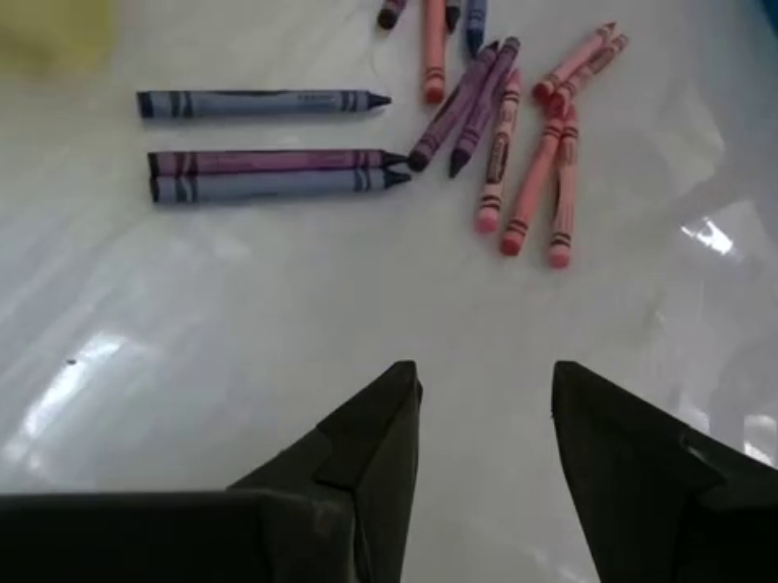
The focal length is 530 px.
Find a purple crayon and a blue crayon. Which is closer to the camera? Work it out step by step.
Purple crayon: pixel (459, 102), depth: about 23.6 cm
Blue crayon: pixel (161, 104), depth: about 17.5 cm
Comparison: 17.5 < 23.6
Closer to the camera: blue crayon
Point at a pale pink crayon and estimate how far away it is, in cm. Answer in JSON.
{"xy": [538, 170], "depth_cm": 24.3}
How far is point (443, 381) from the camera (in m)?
0.199
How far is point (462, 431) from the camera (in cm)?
19.6
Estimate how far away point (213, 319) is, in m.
0.169
